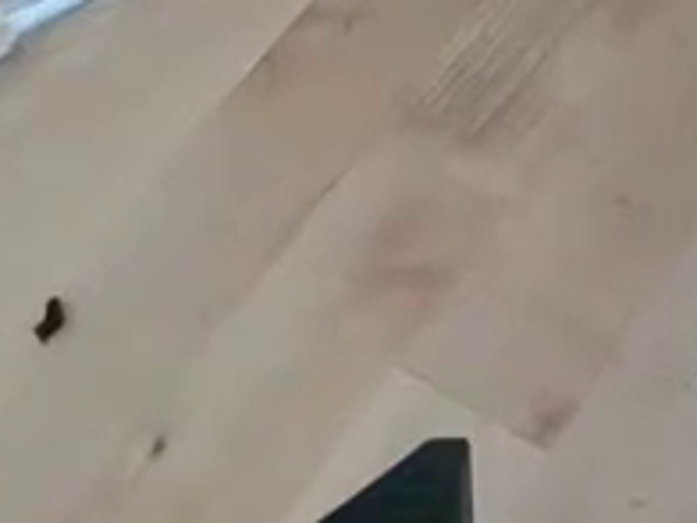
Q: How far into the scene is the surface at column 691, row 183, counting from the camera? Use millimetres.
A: approx. 304 millimetres
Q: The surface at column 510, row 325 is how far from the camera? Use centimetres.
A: approx. 29.5 centimetres
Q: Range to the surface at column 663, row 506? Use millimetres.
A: approx. 264 millimetres
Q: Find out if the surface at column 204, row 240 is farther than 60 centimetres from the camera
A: no
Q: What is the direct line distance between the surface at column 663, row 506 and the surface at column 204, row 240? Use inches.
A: approx. 5.7 inches
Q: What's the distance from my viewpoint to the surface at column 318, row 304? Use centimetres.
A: approx. 31.0 centimetres
